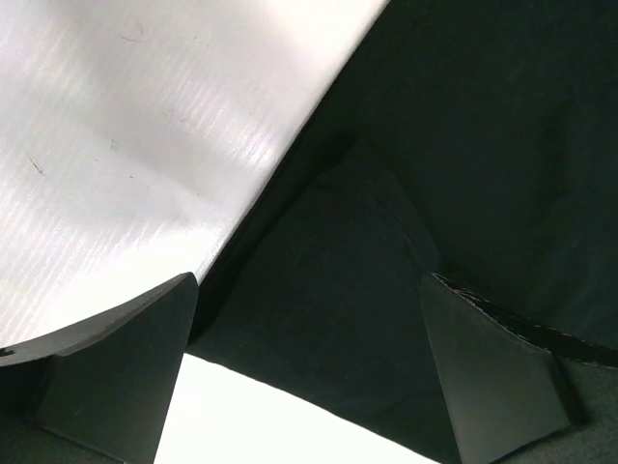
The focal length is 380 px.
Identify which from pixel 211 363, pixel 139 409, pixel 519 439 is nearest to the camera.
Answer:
pixel 519 439

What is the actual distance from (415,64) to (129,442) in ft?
0.604

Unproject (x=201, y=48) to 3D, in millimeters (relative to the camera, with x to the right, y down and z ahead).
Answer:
(-44, -76, 151)

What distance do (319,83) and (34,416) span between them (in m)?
0.153

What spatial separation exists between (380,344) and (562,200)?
0.475 feet

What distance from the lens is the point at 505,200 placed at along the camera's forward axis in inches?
8.71

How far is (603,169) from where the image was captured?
0.234 meters

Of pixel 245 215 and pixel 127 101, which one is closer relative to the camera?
pixel 127 101

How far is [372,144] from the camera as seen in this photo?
18.5 centimetres

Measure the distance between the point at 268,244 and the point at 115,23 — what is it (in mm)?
109

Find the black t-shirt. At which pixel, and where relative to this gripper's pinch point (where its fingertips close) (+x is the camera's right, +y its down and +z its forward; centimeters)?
[329, 280], offset (1.1, 0.6, 5.5)

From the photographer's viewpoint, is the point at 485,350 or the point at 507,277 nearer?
the point at 485,350

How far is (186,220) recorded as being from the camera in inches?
6.85

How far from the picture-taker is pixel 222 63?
0.509 feet

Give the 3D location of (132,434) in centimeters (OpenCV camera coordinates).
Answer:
(-4.7, 5.1, 9.7)

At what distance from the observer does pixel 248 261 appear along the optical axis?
0.617 ft

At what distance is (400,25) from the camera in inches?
6.69

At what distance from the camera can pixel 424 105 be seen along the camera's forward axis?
186 mm
